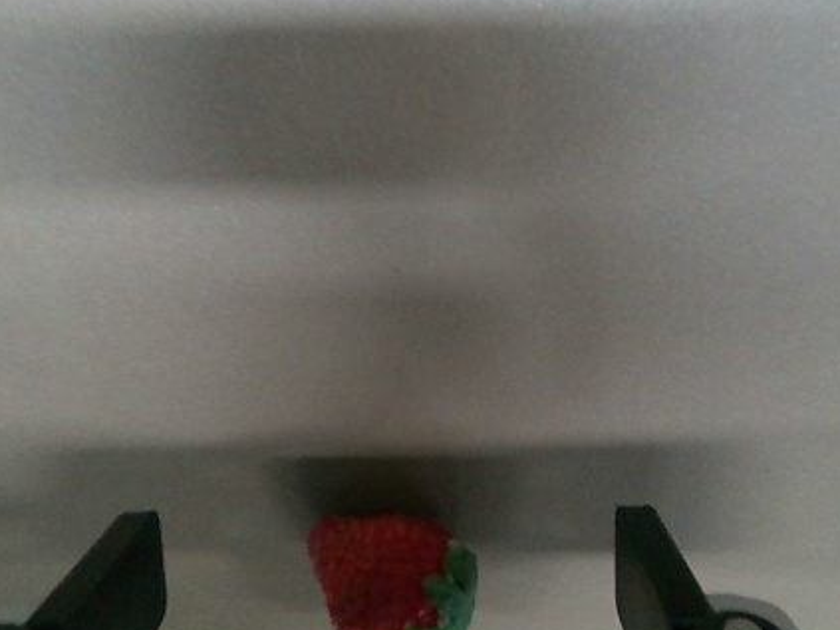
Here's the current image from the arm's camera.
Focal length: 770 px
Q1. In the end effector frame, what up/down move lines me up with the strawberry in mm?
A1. 5 mm down

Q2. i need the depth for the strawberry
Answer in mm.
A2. about 153 mm

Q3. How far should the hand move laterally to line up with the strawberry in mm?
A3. 1 mm right

